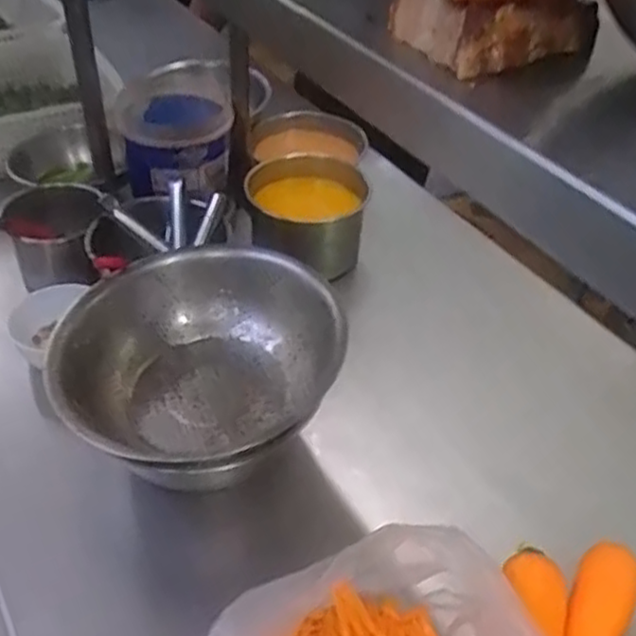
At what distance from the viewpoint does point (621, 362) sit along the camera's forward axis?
797 mm

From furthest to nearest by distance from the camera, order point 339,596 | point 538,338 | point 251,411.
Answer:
point 538,338 → point 251,411 → point 339,596

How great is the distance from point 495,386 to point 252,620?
1.269 ft

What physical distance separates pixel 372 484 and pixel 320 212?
15.41 inches

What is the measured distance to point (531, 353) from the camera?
2.631 feet

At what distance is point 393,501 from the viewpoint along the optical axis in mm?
715

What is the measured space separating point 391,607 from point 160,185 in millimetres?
566

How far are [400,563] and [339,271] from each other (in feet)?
1.49

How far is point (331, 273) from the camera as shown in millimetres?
948

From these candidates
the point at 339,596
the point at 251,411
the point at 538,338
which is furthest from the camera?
the point at 538,338

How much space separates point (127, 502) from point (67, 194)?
40.4cm

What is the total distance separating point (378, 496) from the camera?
715 millimetres

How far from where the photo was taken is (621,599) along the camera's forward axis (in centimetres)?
58.5

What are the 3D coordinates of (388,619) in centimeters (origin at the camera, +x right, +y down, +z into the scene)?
(5.6, 23.8, 58.6)

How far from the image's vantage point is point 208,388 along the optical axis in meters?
0.72

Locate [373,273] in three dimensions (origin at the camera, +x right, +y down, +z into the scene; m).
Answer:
(0.076, -0.061, 1.000)

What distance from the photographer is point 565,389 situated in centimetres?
78.6

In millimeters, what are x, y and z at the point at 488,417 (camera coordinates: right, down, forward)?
(179, 104, 767)

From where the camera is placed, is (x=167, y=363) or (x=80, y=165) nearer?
(x=167, y=363)

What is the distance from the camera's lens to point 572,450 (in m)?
0.76

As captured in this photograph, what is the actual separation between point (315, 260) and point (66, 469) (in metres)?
0.40

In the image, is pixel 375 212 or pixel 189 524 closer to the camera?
pixel 189 524
